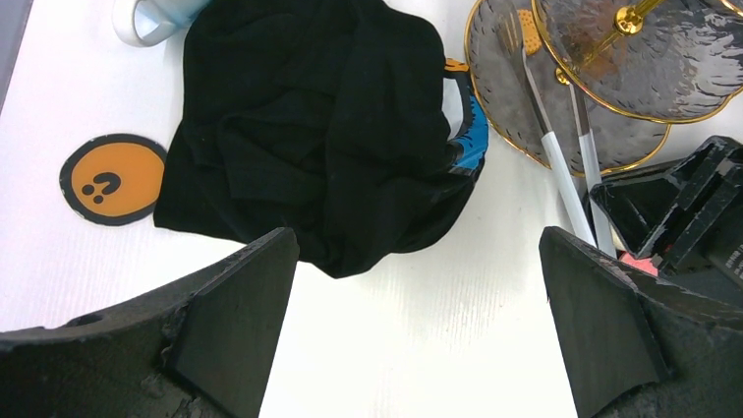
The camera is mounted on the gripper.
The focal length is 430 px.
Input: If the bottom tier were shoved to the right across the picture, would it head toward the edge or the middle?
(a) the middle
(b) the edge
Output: (b)
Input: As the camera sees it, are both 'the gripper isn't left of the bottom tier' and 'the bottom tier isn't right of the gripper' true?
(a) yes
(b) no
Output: (b)
